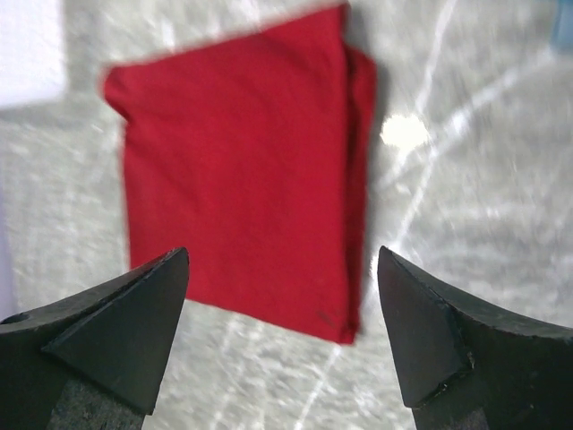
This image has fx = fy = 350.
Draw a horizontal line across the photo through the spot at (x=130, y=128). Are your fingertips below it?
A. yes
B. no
A
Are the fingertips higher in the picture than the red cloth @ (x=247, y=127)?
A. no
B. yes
A
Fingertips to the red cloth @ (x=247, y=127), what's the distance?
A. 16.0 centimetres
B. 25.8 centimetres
A
